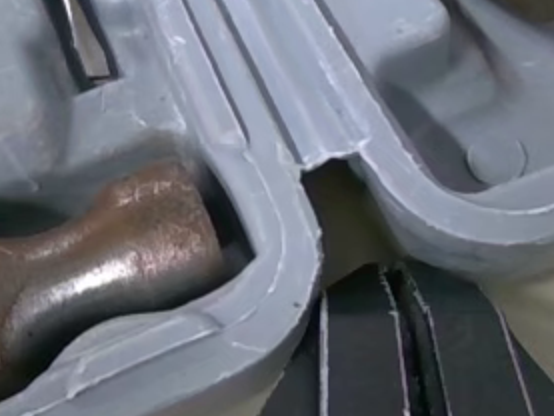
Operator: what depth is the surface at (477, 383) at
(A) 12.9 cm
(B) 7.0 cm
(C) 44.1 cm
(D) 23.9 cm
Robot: (B) 7.0 cm
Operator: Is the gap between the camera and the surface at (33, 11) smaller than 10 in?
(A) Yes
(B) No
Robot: (A) Yes
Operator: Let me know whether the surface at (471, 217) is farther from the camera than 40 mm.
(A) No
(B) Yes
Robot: (B) Yes
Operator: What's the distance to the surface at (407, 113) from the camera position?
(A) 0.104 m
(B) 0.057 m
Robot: (A) 0.104 m
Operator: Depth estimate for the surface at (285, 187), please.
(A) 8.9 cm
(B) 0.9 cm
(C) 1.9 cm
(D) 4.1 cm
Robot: (A) 8.9 cm
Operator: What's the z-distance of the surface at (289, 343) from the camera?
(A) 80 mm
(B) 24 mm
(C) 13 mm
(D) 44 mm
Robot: (A) 80 mm
